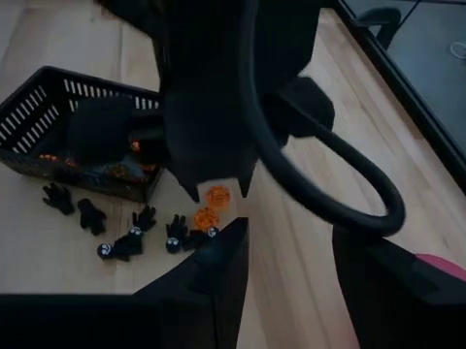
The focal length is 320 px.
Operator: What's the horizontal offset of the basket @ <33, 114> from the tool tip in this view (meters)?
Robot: Left by 0.224 meters.
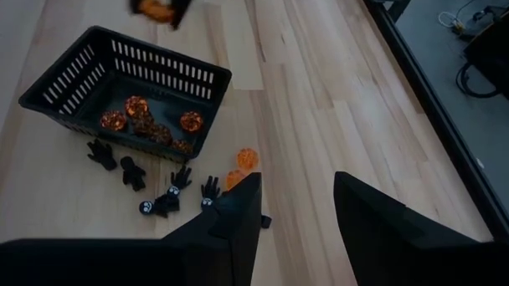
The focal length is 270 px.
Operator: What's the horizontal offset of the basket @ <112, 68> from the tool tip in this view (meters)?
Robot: Left by 0.193 meters.
